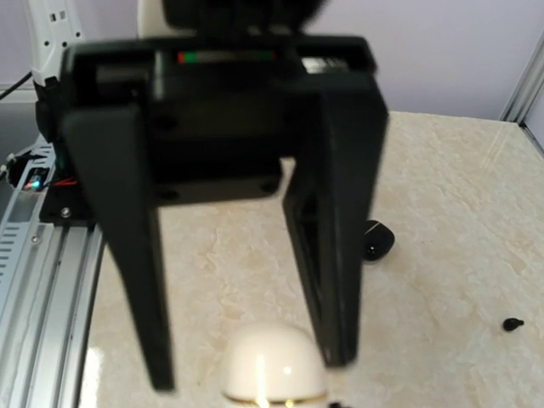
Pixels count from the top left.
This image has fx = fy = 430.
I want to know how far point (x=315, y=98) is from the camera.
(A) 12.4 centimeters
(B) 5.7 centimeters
(A)

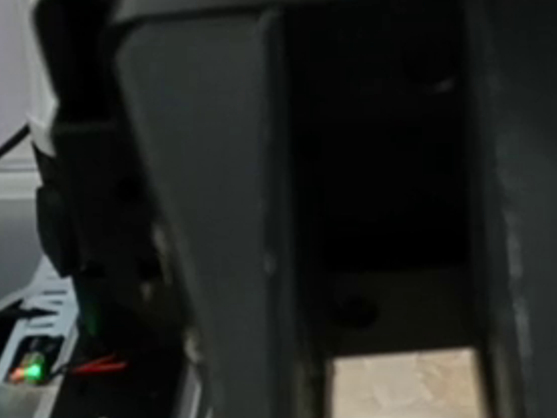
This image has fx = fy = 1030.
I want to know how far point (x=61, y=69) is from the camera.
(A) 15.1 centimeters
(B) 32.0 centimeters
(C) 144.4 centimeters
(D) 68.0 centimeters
(A)

